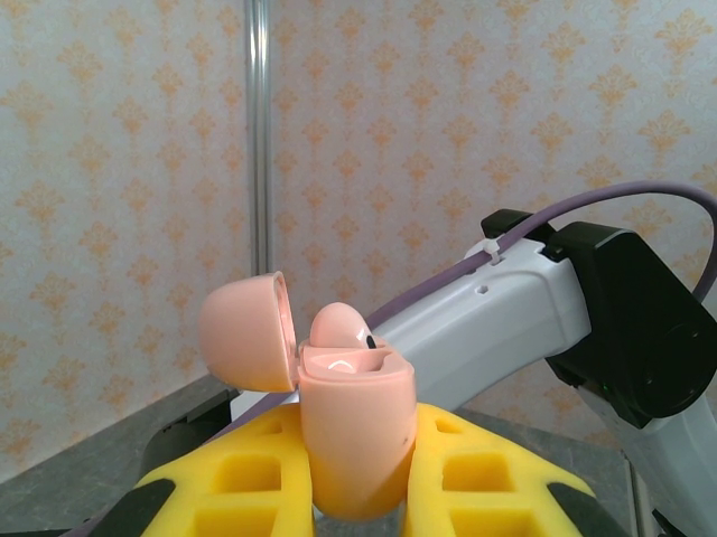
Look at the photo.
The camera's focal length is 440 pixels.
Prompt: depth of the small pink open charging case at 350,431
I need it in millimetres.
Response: 67

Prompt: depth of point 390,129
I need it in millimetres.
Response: 786

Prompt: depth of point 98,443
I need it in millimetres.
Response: 633

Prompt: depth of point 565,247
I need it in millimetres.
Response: 209

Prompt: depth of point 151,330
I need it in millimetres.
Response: 757

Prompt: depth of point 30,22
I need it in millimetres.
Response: 542

